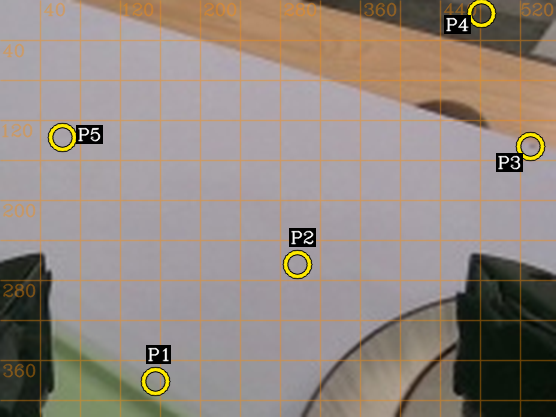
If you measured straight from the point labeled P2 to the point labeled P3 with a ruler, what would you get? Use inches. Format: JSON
{"result_in": 6}

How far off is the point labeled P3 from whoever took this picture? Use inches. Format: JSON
{"result_in": 14}

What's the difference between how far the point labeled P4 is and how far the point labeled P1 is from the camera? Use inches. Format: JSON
{"result_in": 54}

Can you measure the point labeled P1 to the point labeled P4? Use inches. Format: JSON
{"result_in": 61}

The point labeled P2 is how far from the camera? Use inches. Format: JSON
{"result_in": 12}

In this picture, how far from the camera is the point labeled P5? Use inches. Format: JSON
{"result_in": 15}

